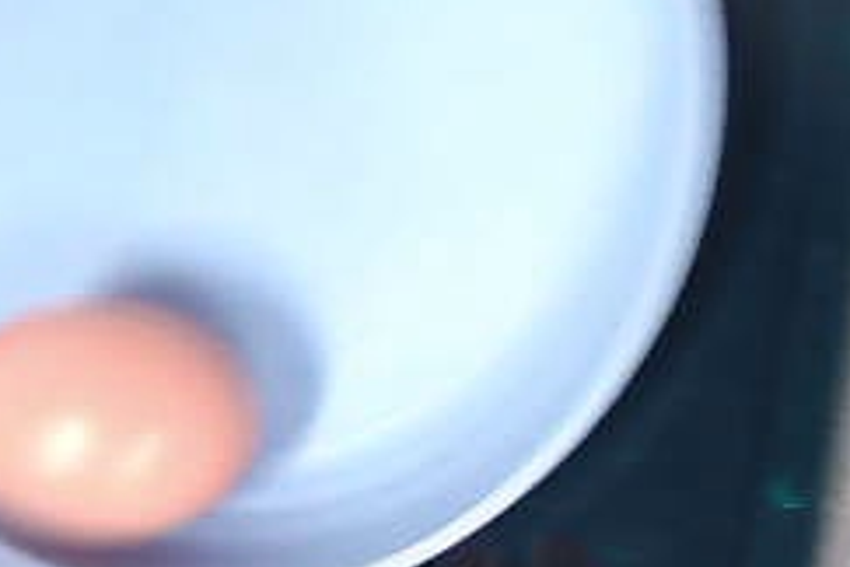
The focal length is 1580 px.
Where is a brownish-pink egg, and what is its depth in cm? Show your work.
Position in the image: (99, 421)
Opposite edges: (99, 306), (99, 540)
Size in the image = 540 - 306 = 234 px
True size ≈ 4.4 cm
Depth = focal length × true size / size in the image = 1580 × 4.4 / 234 = 29.7 cm
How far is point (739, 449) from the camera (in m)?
0.294
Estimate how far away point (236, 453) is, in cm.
30.2
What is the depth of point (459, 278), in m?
0.312
